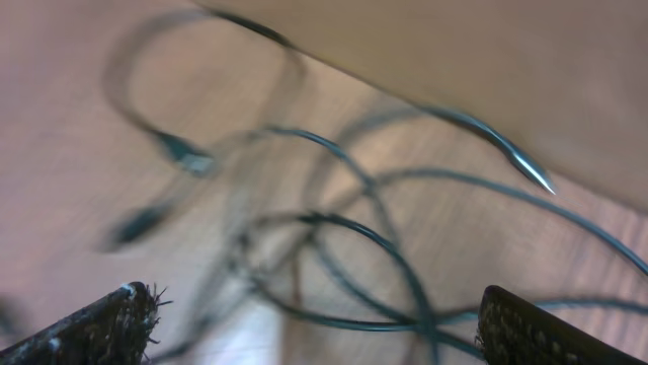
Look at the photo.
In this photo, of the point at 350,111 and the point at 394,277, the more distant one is the point at 350,111.
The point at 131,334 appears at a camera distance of 80 mm.
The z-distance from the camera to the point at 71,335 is 64 mm.
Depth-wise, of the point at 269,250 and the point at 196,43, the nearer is the point at 269,250.
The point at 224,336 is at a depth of 188 mm.
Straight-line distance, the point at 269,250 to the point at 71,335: 142 mm.
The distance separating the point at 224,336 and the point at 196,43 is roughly 228 mm.
